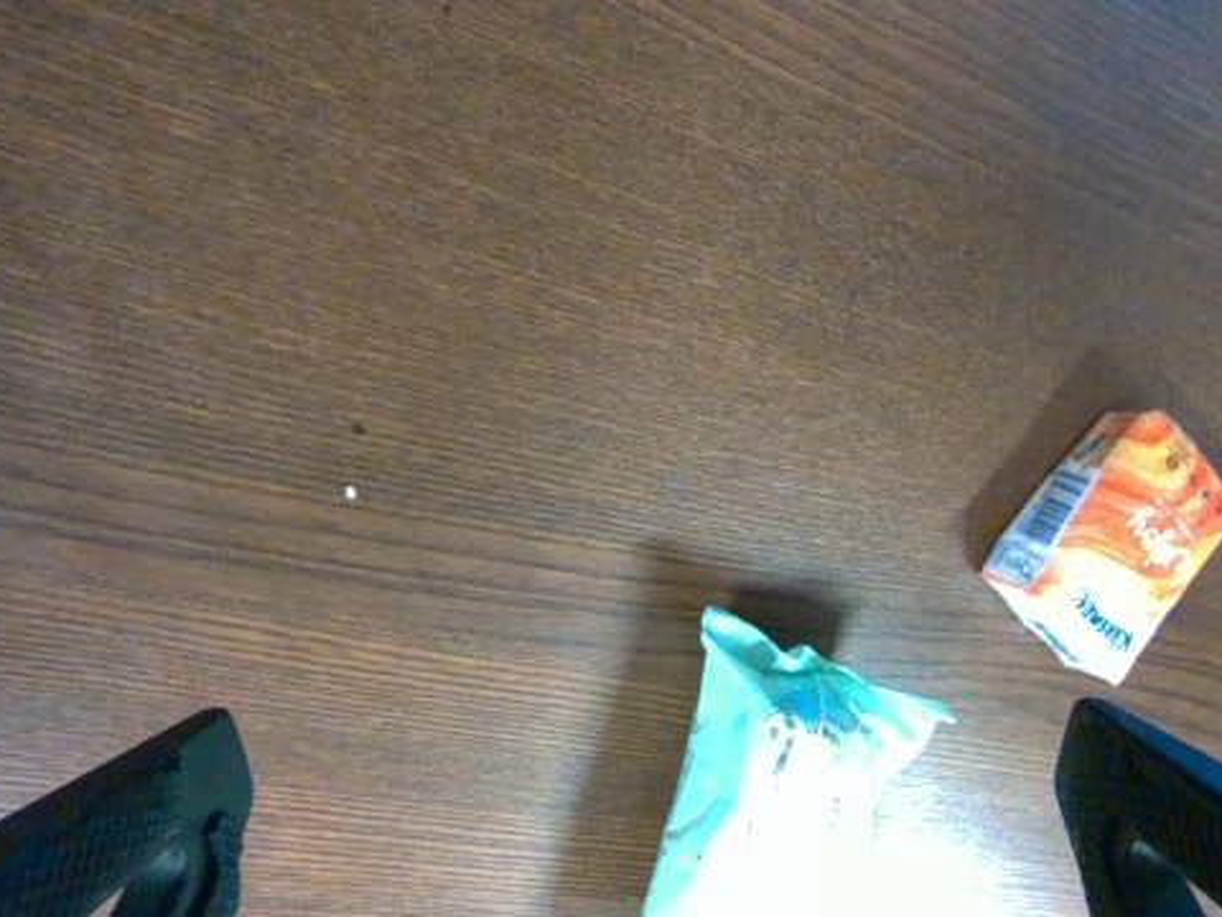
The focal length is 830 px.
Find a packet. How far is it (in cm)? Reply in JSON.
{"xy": [1101, 551], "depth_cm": 25.6}
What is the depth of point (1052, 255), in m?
0.27
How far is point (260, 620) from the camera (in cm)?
21.1
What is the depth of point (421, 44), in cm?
20.3
